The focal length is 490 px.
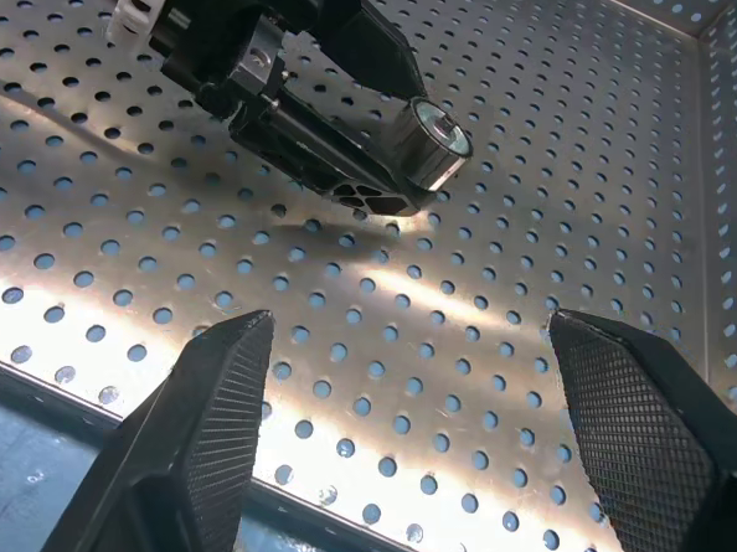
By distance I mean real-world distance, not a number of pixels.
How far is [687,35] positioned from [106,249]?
18.37 inches

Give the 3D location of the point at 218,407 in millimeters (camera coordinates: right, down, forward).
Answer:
(-22, 20, 73)

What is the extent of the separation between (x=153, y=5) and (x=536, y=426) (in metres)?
0.20

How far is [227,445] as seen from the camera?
75mm

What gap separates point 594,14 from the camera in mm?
382

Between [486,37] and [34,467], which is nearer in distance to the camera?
[34,467]

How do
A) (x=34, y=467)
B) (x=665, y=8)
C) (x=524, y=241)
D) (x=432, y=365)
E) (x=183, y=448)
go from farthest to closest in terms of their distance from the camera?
1. (x=665, y=8)
2. (x=524, y=241)
3. (x=432, y=365)
4. (x=34, y=467)
5. (x=183, y=448)

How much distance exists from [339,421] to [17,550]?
102 millimetres

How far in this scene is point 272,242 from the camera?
204mm

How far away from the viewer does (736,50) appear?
1.193 ft

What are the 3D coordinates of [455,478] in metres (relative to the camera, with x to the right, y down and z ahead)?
(0.032, 0.073, 0.179)

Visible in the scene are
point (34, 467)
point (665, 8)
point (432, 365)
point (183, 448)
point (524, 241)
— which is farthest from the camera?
point (665, 8)

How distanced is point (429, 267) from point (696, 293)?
0.15 m

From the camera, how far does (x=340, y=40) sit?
0.705ft

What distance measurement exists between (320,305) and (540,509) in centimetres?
11.2

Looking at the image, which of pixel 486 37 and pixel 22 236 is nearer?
pixel 22 236

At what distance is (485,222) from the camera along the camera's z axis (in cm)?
24.2

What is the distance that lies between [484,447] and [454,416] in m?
0.02

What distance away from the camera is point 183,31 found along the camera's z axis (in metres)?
0.15

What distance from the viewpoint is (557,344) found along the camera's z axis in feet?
0.34

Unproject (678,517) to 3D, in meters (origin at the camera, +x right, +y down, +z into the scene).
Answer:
(0.042, 0.033, 0.067)

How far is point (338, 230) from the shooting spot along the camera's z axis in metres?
0.22

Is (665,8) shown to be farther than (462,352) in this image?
Yes
